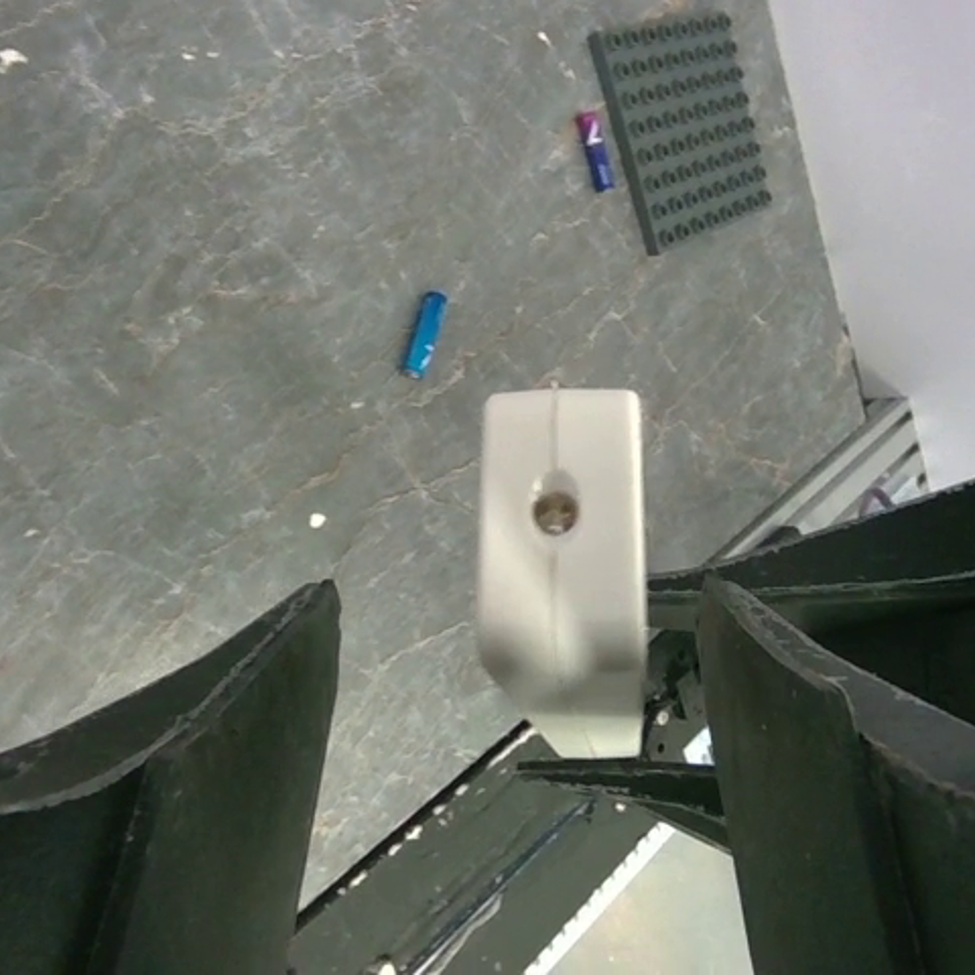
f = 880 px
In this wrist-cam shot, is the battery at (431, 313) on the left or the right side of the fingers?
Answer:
left
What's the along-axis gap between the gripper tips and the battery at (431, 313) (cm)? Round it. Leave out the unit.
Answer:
25
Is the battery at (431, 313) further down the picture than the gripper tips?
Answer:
no
